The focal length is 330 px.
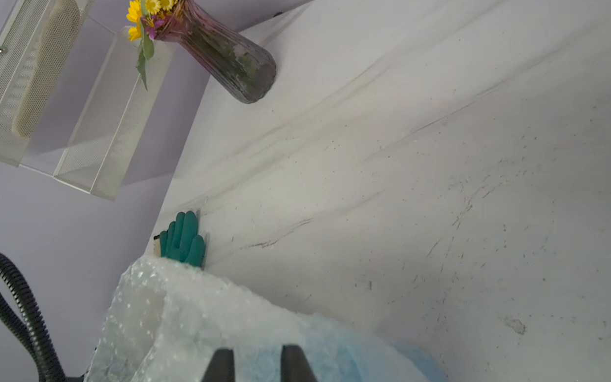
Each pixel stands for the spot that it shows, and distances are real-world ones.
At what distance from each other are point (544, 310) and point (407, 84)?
0.264 metres

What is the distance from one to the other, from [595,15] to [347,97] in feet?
0.834

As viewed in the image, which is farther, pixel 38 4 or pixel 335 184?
pixel 38 4

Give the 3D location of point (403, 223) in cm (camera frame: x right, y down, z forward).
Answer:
(10.2, 3.1, 38.3)

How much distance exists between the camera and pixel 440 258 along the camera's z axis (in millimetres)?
350

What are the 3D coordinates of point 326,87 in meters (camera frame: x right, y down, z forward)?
(0.028, -0.154, 0.533)

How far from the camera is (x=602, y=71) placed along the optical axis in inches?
12.74

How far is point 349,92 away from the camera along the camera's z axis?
49.8cm

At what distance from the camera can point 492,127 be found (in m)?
0.362

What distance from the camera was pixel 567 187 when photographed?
0.311 metres

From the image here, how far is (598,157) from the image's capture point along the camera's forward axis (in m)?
0.306

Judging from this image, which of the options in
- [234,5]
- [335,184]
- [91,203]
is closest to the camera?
[335,184]

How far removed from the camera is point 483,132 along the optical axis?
1.197ft

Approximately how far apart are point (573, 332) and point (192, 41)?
1.834ft

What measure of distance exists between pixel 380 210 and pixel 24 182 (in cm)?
66.3

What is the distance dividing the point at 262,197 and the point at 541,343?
0.366 m

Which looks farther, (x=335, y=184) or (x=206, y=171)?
(x=206, y=171)

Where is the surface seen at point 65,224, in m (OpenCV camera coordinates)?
(-0.514, 0.067, 0.637)

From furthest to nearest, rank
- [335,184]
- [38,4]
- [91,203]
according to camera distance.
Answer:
[91,203] > [38,4] > [335,184]

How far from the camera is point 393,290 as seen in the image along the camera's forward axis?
36.5 cm

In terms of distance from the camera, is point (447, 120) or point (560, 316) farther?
point (447, 120)

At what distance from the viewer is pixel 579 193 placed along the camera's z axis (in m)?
0.305

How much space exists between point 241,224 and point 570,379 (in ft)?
1.341
